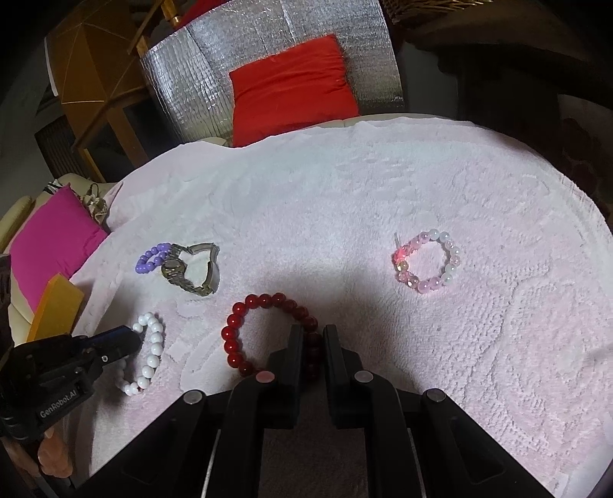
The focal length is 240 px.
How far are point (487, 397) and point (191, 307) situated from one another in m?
0.20

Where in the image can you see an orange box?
(53, 306)

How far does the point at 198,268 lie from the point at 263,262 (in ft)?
0.21

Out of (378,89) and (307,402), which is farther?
(378,89)

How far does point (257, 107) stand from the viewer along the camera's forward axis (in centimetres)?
59.4

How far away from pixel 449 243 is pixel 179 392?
0.663 ft

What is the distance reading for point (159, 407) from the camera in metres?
0.11

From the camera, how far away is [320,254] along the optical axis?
0.17m

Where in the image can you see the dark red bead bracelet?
[245,310]

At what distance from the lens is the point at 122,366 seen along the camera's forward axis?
5.37 inches

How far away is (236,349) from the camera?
0.414 feet

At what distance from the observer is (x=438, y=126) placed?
280mm

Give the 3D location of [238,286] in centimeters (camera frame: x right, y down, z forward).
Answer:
(-5.1, 1.2, 16.5)

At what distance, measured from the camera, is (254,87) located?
0.60 meters

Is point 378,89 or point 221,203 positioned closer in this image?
point 221,203

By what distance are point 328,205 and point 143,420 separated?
0.746 feet

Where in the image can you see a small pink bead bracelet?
(427, 261)

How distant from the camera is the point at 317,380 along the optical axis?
108 mm

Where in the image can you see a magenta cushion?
[50,245]

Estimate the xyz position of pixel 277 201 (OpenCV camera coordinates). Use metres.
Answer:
(-0.033, -0.070, 0.231)
